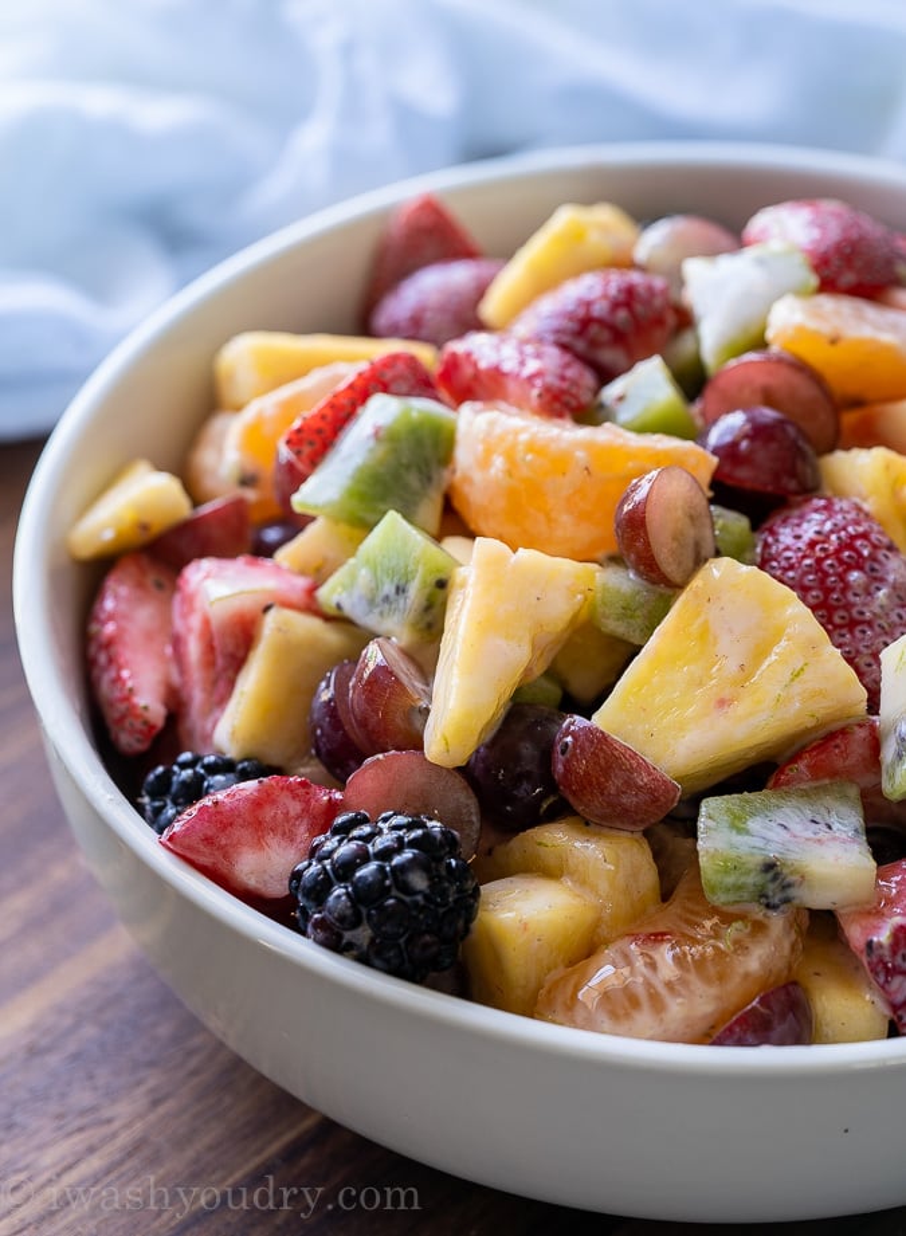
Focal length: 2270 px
When you look at this photo, can you tell me which of the two, the strawberry seen at (132, 651) or the orange citrus piece seen at (678, 969), is positioned farther away from the camera that took it? Answer in a sentence.
=> The strawberry is the farther one.
I want to know how far the kiwi chunk seen at (787, 848) is from the camera. Round it. Tell me briefly.
=> Maybe 0.29m.
Which one is less deep in the scene, the mandarin orange segment seen at (553, 478) or the blackberry seen at (387, 893)? Answer in a sentence.
=> The blackberry is closest.
Of the point at (57, 207) and the yellow pineapple piece seen at (732, 679), which is a longer way from the camera? Answer in a sentence.
=> The point at (57, 207) lies farther out.
Depth of the point at (866, 176) from the viewer? Round it. Tell me briefly.
=> 0.42m.
I'd like the distance from the camera to the point at (124, 236). Round it. Tell me briefly.
=> Roughly 0.47m from the viewpoint.
I want to know how far the point at (281, 211) is from the camera. Round it. Answer in a sentence.
=> The depth is 0.47m.
